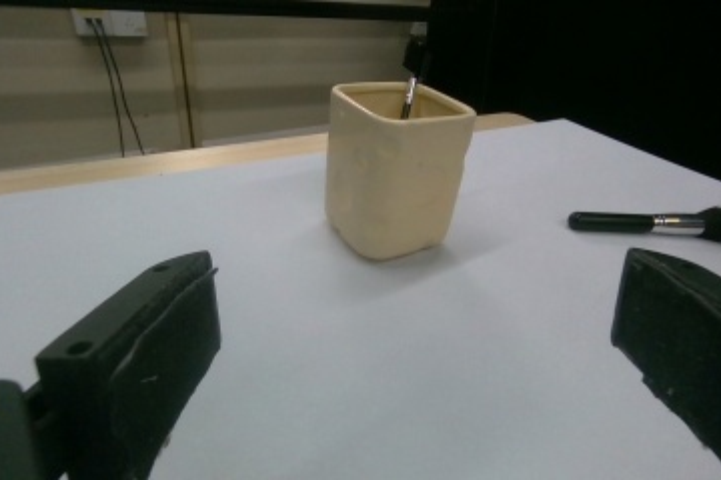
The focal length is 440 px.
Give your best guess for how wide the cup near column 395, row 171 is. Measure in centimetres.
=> 9.6
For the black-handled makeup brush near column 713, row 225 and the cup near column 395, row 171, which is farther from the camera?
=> black-handled makeup brush
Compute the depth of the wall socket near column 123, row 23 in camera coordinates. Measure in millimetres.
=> 1175
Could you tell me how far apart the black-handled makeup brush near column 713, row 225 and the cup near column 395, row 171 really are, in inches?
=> 12.9
